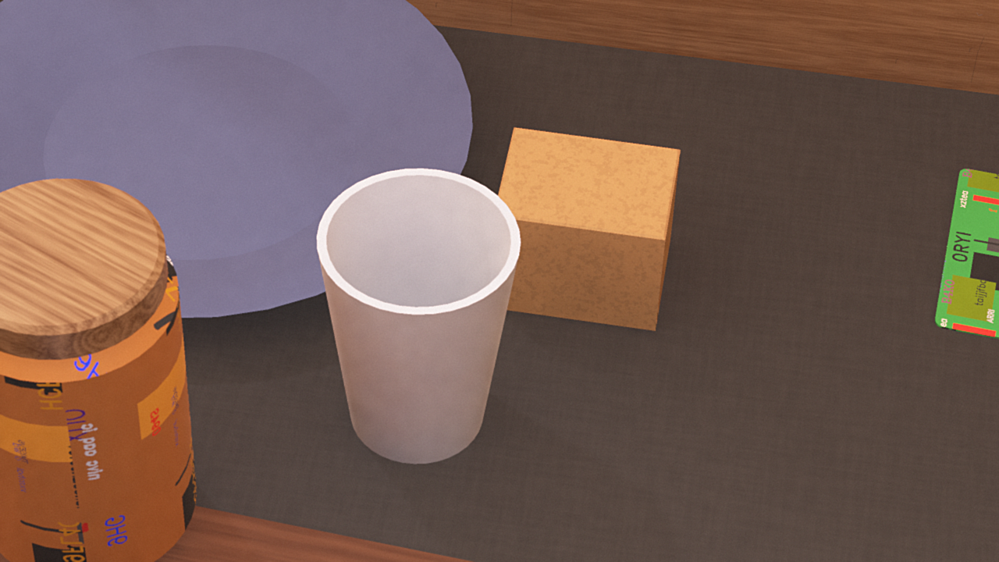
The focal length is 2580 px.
viewer distance to the box at pixel (590, 226): 907 millimeters
the plate at pixel (229, 122) depth estimate: 1004 millimeters
lens-to-cup at pixel (417, 262) distance: 892 millimeters
farther item, the point at (603, 165) vs the point at (88, 463): The point at (603, 165)
further back: the point at (43, 80) or the point at (444, 403): The point at (43, 80)
depth at the point at (126, 202): 797 millimeters
camera depth of the point at (329, 150): 995 millimeters
